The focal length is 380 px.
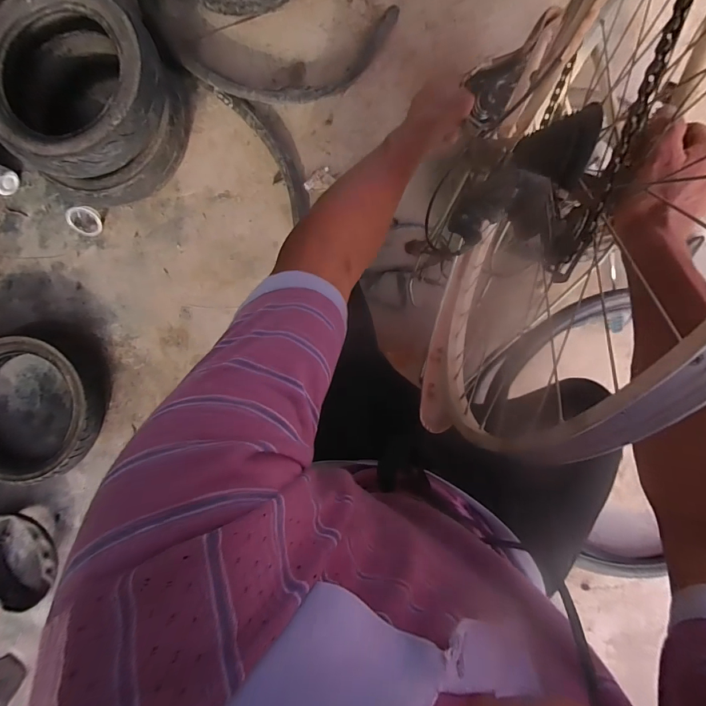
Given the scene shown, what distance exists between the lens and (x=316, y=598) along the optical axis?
0.586 ft

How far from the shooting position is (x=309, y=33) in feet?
2.758

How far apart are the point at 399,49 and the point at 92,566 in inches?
41.89

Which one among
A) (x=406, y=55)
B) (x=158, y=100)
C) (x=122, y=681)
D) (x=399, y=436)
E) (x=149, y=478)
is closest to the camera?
(x=122, y=681)

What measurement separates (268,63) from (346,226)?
2.570 feet

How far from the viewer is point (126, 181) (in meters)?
0.798

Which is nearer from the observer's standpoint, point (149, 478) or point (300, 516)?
point (149, 478)

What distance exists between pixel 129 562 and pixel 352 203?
1.019 feet

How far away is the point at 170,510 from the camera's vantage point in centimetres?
16.7

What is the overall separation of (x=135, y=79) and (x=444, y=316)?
0.749 metres

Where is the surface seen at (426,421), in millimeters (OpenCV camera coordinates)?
(98, 90, 528)

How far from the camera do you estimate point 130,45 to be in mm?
682

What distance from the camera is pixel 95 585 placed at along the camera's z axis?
6.10 inches

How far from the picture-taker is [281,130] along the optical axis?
84.6 centimetres

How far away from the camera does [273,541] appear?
0.597 feet

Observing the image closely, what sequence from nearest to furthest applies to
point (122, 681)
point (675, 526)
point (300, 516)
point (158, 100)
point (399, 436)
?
point (122, 681), point (300, 516), point (675, 526), point (399, 436), point (158, 100)

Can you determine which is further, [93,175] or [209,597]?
[93,175]

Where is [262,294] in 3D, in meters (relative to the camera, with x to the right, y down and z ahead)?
(-0.073, -0.048, 0.296)

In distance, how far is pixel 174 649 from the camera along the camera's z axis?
0.145 m

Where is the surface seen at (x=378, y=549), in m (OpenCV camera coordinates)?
(0.017, 0.138, 0.278)

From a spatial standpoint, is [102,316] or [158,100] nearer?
[158,100]

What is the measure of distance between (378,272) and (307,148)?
0.342 metres

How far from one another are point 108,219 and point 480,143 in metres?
0.885
